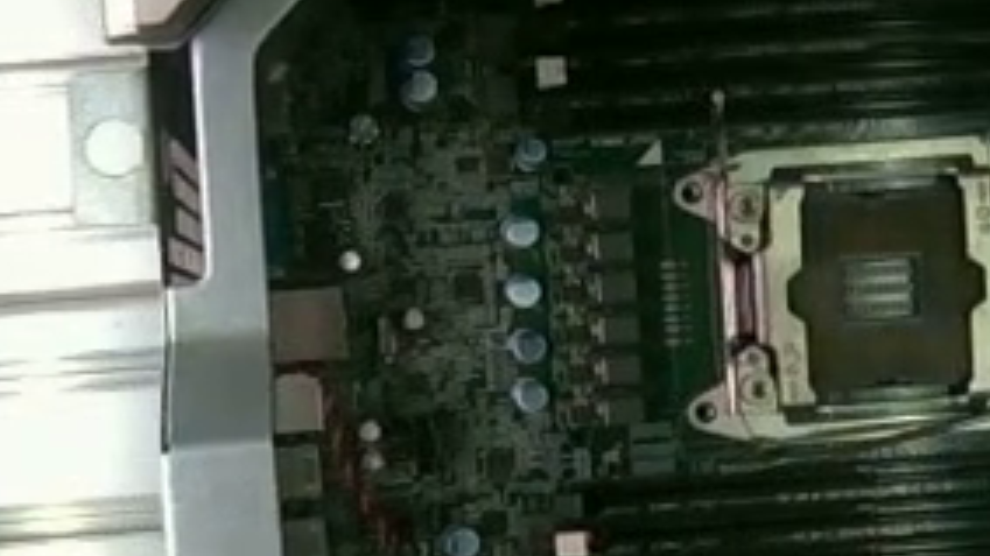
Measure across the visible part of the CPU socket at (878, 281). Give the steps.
Physical size: about 7.1 cm
Edges: (870, 146), (888, 425)
Apparent size = sqrt((888 - 870)^2 + (425 - 146)^2) = 280 px
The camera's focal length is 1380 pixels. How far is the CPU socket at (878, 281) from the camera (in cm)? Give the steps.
Depth = focal length * physical size / apparent size = 1380 * 7.1 / 280 = 35.0 cm
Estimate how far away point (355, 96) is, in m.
0.35
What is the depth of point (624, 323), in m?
0.34
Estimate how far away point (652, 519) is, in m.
0.35
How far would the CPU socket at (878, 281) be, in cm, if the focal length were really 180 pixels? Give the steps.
Depth = focal length * physical size / apparent size = 180 * 7.1 / 280 = 4.6 cm
